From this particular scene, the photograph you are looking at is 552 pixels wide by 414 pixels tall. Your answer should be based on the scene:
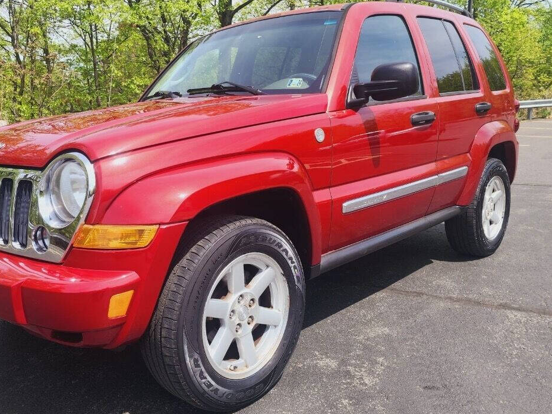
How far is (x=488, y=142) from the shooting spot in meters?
4.13

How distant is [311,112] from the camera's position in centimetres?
264

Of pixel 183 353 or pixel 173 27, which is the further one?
pixel 173 27

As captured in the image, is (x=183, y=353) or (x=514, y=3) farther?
(x=514, y=3)

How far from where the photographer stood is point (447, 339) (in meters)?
2.98

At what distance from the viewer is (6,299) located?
6.11 feet

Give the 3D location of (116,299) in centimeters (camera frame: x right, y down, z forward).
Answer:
(-58, 33, 185)

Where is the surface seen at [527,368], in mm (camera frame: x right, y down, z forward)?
(1227, 793, 2670)

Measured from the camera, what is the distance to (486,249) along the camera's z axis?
4431mm

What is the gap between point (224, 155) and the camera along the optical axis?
2.20 metres

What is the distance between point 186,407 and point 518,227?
437 centimetres

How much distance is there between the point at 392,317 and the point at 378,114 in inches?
48.7

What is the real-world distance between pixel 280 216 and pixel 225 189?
649 mm

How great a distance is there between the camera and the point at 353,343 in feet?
9.59

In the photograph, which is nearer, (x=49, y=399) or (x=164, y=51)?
(x=49, y=399)

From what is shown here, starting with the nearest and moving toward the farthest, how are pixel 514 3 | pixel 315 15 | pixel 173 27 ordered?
pixel 315 15 → pixel 173 27 → pixel 514 3

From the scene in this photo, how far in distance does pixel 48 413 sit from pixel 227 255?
107cm

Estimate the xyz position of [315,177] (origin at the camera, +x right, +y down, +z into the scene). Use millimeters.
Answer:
(195, -145, 2635)

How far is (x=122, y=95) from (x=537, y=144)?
16.6 meters

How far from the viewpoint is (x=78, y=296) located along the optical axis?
1789 mm

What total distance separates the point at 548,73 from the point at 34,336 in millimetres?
49588

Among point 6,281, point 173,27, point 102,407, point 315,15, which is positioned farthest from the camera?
point 173,27

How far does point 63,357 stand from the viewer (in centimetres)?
273
